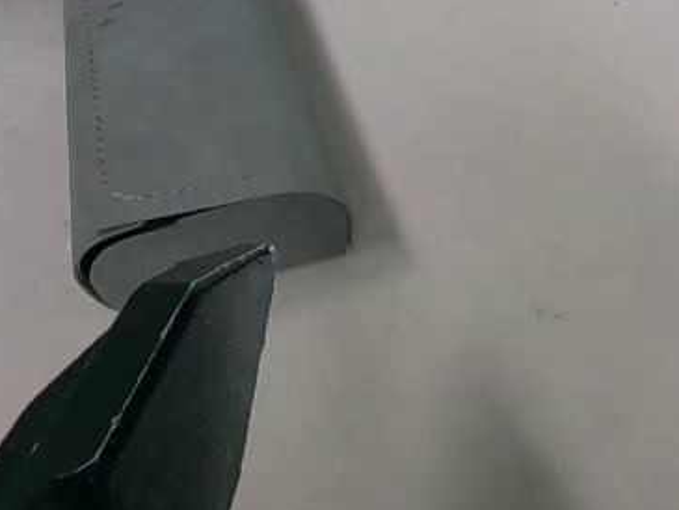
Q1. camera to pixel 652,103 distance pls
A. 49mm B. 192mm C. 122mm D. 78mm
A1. B.

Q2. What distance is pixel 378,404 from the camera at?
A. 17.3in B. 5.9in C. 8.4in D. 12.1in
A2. B.

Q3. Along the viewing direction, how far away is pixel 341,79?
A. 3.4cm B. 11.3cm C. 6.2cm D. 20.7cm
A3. D.

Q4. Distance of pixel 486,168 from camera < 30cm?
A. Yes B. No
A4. A.

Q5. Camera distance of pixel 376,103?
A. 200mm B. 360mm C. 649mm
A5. A.

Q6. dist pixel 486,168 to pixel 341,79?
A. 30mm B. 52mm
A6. B.

